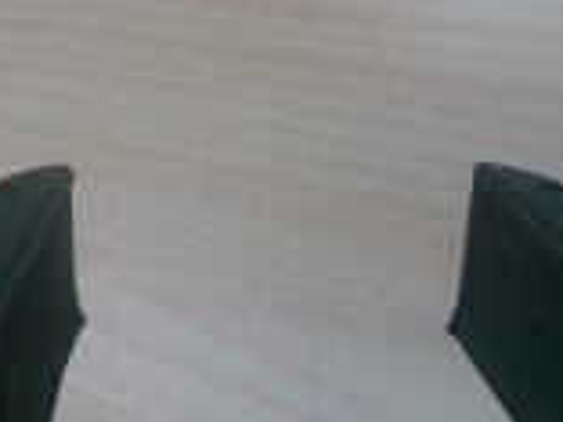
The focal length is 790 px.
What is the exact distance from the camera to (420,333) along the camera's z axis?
0.178 metres

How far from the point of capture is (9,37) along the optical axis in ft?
0.821

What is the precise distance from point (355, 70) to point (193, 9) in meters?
0.059

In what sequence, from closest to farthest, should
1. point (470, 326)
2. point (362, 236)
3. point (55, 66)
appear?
point (470, 326)
point (362, 236)
point (55, 66)

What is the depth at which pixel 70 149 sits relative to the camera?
8.71 inches

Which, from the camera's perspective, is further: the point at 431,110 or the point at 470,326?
the point at 431,110

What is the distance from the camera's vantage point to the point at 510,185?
0.096 meters

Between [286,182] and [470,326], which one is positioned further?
[286,182]

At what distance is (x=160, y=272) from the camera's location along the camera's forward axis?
0.645 feet

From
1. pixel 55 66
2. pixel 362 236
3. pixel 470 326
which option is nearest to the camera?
pixel 470 326

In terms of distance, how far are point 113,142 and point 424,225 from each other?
0.292ft

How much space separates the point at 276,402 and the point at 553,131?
0.094 m

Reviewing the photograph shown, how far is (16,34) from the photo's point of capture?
0.250 metres

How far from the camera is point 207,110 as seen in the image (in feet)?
0.724

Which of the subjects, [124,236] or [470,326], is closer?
[470,326]

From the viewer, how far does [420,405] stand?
0.170 metres

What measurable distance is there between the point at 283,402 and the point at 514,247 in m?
0.094

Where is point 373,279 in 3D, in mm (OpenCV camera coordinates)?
(21, 16, 187)

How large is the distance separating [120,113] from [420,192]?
8.9cm

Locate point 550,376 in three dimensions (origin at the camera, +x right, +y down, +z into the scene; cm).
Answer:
(2.8, 1.7, 8.6)

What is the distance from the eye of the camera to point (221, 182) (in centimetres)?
20.8

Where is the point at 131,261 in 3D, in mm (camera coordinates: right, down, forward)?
(-39, 13, 199)

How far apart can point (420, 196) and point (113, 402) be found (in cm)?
8.8
